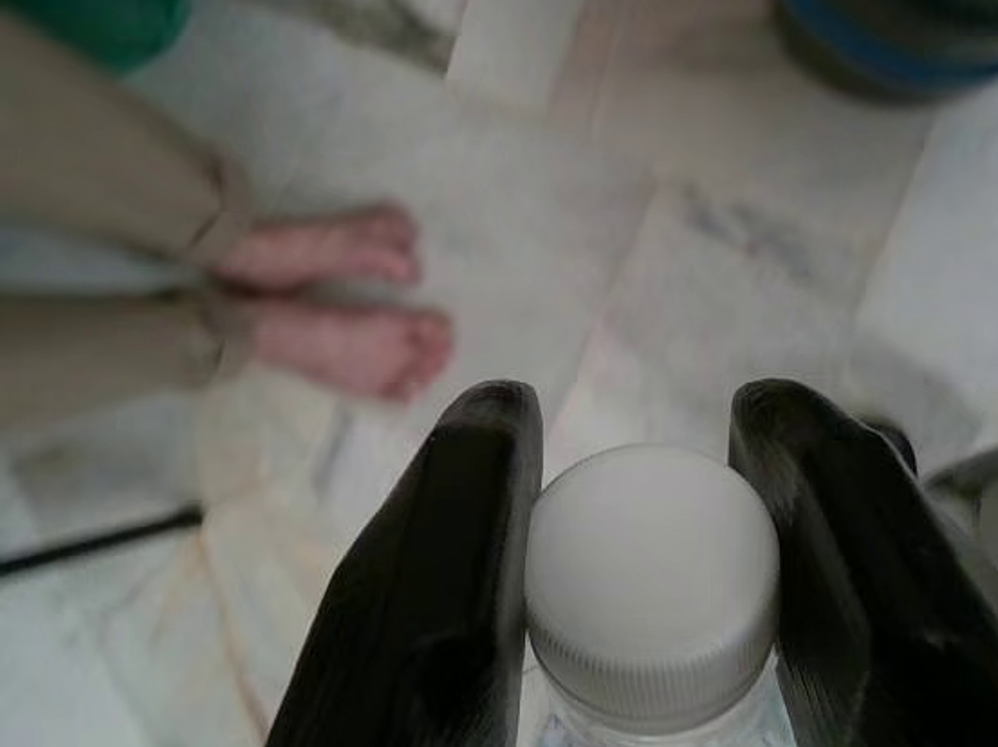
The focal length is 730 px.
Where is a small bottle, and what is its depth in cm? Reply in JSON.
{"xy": [652, 560], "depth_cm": 7.5}
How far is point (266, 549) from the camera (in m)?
0.742
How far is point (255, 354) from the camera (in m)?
0.659
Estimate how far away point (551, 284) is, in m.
0.661
